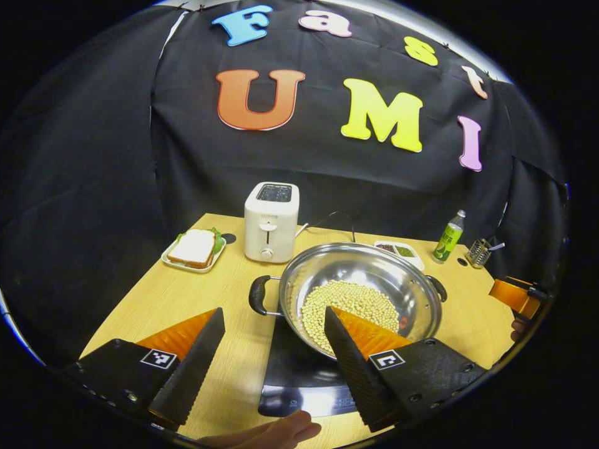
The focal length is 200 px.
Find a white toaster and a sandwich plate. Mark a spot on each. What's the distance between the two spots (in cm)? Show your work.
White toaster: pixel (271, 221), depth ≈ 43.1 cm
Sandwich plate: pixel (193, 249), depth ≈ 47.8 cm
Difference across the image ≈ 22.0 cm
Depth difference = 47.8 - 43.1 = 4.7 cm
Total distance = √(difference across the image² + depth difference²) = √(22.0² + 4.7²) = 22.5 cm
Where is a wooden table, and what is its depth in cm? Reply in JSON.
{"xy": [163, 305], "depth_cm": 33.7}
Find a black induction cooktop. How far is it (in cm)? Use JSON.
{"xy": [297, 377], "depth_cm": 21.4}
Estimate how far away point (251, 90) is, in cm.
53.7
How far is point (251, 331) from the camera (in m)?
0.310
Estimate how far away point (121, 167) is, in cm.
50.2
